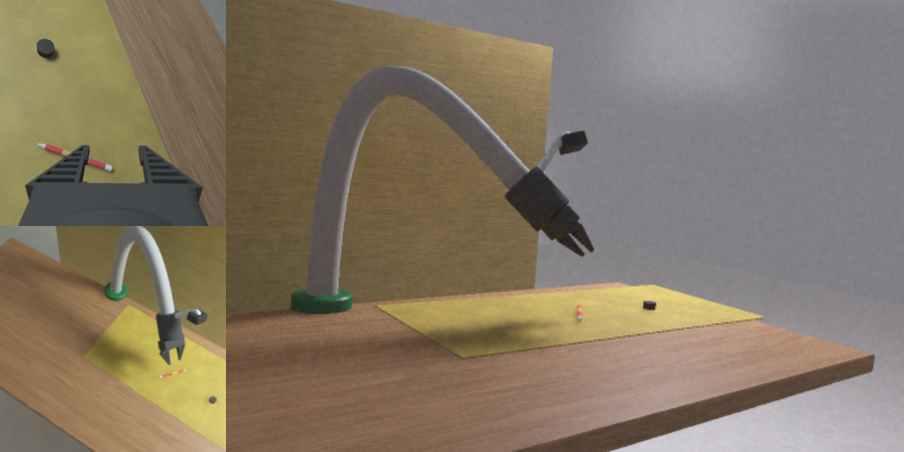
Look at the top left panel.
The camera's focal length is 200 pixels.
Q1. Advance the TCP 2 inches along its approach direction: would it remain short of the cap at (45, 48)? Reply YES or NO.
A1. YES

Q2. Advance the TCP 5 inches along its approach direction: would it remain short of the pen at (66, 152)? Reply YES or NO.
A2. NO

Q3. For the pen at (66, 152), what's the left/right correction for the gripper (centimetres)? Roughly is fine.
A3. left: 6 centimetres

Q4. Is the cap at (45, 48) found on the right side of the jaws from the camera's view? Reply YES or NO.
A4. NO

